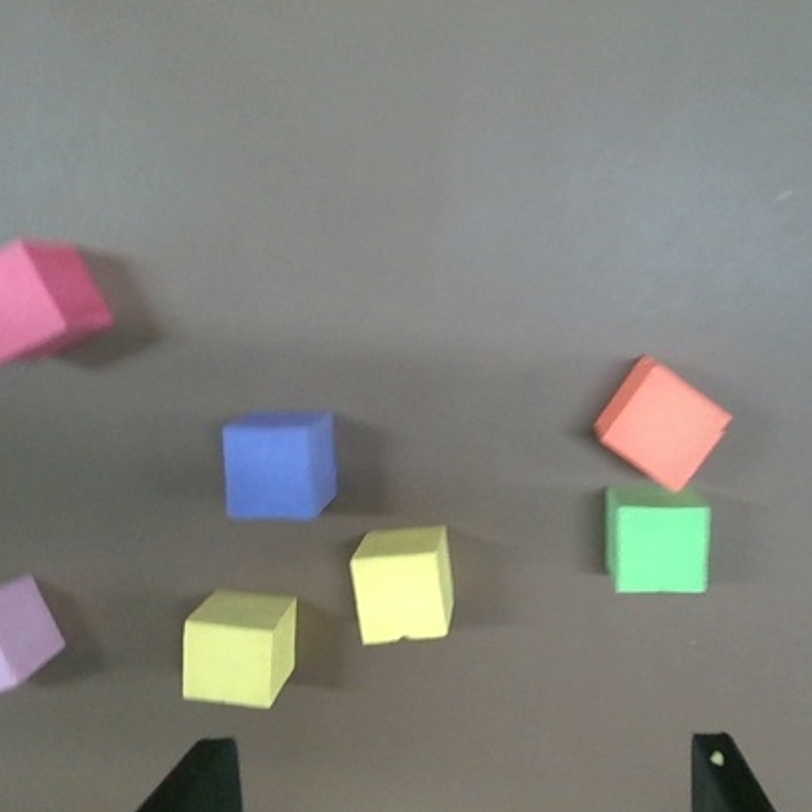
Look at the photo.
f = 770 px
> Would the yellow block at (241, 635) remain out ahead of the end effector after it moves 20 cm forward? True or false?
True.
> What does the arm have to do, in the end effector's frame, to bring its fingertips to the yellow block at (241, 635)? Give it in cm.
left 17.8, down 10.2, forward 36.4
